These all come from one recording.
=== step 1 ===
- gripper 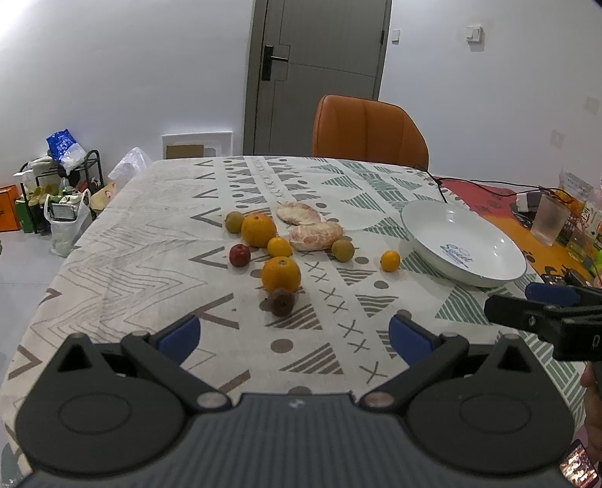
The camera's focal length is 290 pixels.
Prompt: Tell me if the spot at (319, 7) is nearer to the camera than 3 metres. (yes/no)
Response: yes

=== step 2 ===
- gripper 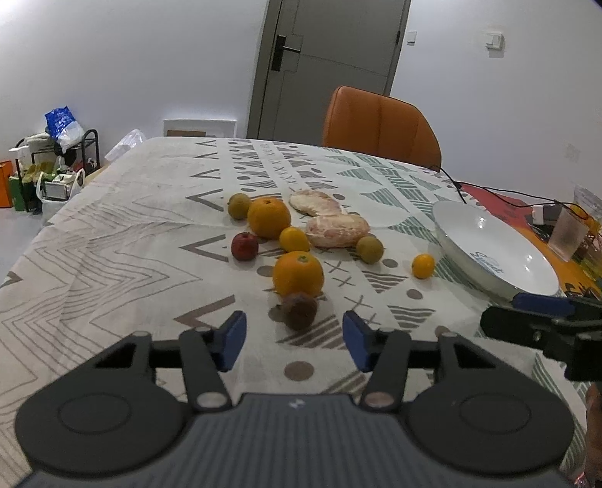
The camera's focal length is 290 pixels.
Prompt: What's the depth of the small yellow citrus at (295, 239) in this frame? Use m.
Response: roughly 0.250 metres

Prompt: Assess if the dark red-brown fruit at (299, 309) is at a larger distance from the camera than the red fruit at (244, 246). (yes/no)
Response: no

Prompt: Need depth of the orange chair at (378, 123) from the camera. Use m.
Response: roughly 0.875 metres

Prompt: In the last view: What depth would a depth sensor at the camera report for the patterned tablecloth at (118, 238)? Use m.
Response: roughly 0.223 metres

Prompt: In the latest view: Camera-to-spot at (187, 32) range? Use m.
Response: roughly 1.199 metres

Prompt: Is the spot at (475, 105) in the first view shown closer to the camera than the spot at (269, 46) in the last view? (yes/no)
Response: yes

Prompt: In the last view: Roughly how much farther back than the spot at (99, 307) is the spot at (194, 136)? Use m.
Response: roughly 1.383 metres

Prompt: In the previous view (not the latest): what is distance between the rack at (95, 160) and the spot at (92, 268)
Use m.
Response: roughly 1.671 metres

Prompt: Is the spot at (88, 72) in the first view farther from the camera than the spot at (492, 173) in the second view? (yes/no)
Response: yes

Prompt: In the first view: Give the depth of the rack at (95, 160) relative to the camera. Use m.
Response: roughly 1.412 metres

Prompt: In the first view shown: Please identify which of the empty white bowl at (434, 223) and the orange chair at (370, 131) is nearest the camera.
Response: the empty white bowl

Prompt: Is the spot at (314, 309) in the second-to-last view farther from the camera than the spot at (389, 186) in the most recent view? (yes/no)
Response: no

